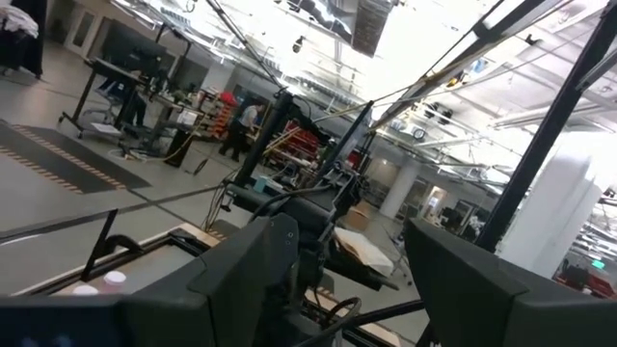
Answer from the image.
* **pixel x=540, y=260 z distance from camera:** 339 centimeters
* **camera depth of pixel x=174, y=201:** 329 centimeters
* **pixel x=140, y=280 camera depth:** 62 centimeters
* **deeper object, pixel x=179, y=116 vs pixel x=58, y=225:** pixel x=179, y=116
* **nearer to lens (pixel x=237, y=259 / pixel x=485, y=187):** pixel x=237, y=259
